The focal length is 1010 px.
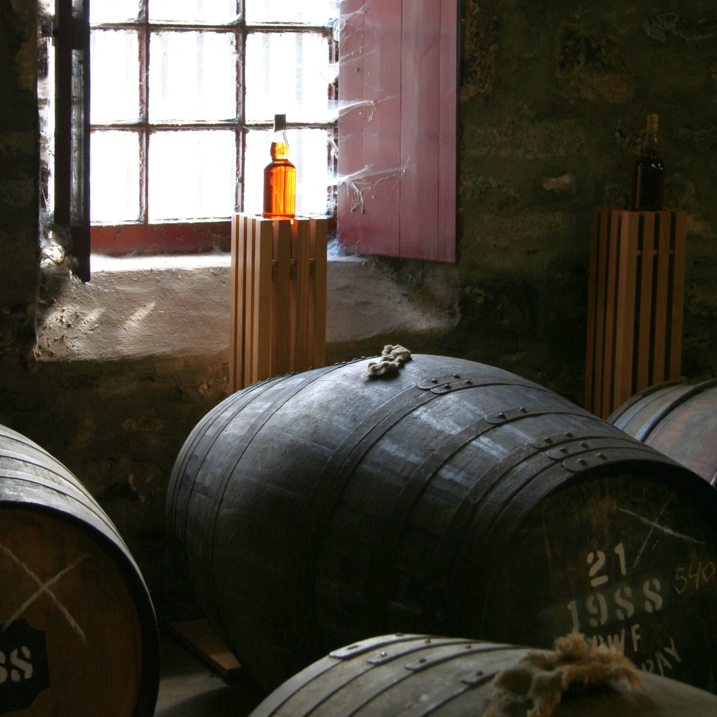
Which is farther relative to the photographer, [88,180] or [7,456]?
[88,180]

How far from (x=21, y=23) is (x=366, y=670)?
6.87 ft

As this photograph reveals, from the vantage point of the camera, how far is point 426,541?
1.71 metres

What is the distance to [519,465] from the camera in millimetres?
1733

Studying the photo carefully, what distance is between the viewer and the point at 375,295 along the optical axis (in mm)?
3330

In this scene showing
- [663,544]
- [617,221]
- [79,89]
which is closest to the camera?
[663,544]

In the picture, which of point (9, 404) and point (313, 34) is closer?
point (9, 404)

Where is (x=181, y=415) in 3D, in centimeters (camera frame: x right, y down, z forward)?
(-52, 17, 297)

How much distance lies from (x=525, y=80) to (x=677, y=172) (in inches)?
25.1

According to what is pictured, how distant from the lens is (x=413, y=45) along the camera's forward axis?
3.20 m

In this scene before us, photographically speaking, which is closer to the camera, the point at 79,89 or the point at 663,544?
the point at 663,544

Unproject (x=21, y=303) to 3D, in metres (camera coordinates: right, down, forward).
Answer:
(-0.90, -0.15, 2.71)

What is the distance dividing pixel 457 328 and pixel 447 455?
4.75 feet

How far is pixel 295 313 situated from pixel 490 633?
1262mm

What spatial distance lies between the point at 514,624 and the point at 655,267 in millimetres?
1685

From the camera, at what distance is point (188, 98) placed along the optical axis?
3312 mm

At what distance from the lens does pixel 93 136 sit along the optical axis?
3.21 metres

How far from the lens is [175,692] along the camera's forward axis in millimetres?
2590

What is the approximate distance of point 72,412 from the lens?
2.83 m

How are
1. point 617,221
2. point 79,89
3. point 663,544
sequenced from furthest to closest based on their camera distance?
point 617,221, point 79,89, point 663,544

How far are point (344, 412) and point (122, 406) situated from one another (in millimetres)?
1111

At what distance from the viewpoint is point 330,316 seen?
3188mm

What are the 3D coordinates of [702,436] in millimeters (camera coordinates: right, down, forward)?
(802, 182, 2354)
